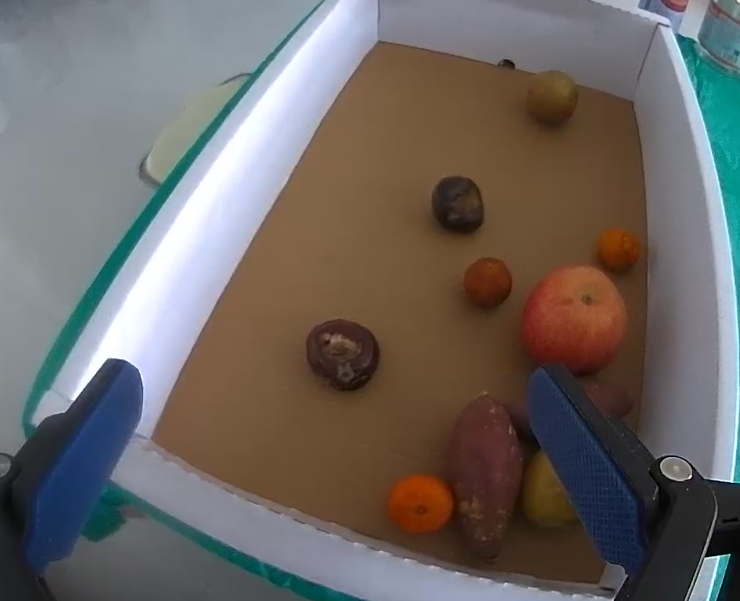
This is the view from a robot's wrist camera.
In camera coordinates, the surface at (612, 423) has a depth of 8.5 centimeters.
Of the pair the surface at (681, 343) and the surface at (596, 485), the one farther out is the surface at (681, 343).
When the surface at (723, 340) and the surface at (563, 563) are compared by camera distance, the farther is the surface at (563, 563).
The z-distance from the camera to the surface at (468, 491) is 23.4 centimeters.
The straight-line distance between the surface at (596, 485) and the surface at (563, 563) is 20.9 centimeters.
